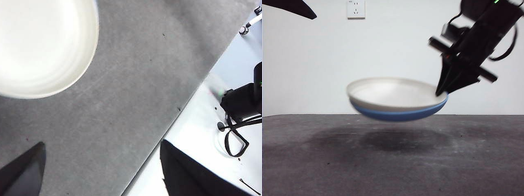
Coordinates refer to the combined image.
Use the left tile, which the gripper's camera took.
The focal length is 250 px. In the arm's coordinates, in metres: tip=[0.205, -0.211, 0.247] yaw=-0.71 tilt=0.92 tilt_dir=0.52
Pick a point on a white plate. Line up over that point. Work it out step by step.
White plate: pixel (6, 21)
Going straight down, the gripper lands at: (31, 192)
Gap right in the picture ~ -0.064 m
Gap up in the picture ~ 0.174 m
Picture right, in the arm's axes = (cos(yaw), sin(yaw)) = (cos(-0.71), sin(-0.71)) = (0.758, -0.652)
Picture up, in the arm's axes = (-sin(yaw), cos(yaw)) = (0.652, 0.758)
Move = gap right * picture right + gap up * picture up = -0.064 * (0.758, -0.652) + 0.174 * (0.652, 0.758) = (0.065, 0.174) m
Target = tip + move = (0.205, -0.211) + (0.065, 0.174) = (0.270, -0.037) m
Length of the move = sqrt(0.065**2 + 0.174**2) = 0.186 m
Lined up already (within 0.02 m)? 0.186 >= 0.02, so no
